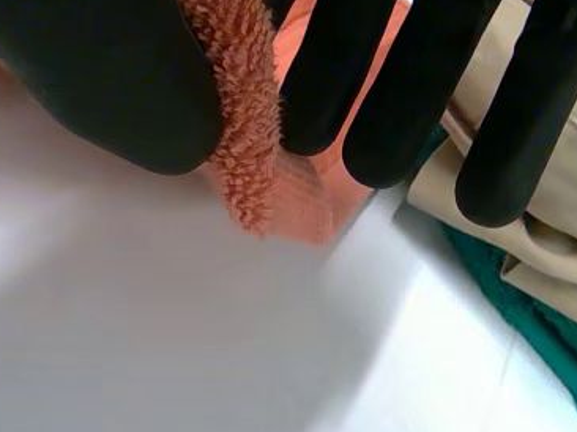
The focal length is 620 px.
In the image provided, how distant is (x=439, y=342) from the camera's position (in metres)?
0.22

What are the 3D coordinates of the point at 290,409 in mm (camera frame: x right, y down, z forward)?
(1, 52, 168)

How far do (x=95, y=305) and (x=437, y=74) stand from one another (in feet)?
0.32

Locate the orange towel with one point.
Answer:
(227, 22)

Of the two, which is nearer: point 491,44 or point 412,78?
point 412,78

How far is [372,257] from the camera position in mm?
223

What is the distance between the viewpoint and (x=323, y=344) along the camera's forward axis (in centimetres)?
18.7

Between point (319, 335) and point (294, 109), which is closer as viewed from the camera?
point (294, 109)

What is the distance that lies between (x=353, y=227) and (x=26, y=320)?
11.9 centimetres

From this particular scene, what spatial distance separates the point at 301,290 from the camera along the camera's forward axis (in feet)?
0.64

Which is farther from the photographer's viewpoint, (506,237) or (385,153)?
(506,237)

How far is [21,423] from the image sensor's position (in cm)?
13.0

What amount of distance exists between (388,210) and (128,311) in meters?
0.12

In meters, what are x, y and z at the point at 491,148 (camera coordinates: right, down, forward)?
(0.039, -0.013, 0.118)

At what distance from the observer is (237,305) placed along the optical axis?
6.98 inches

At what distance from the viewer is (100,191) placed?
0.17 meters

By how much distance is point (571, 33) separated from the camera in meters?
0.11
